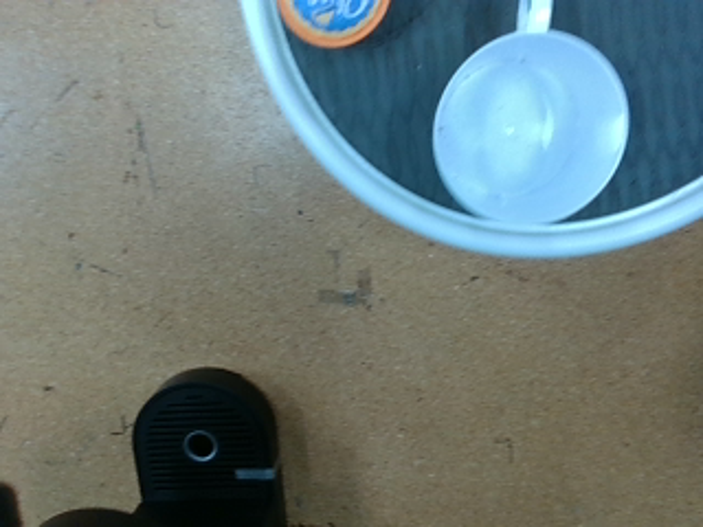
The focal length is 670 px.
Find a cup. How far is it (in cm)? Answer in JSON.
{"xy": [530, 126], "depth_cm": 32.4}
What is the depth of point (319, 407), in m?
0.58
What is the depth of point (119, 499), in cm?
62.6
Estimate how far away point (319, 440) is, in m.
0.59
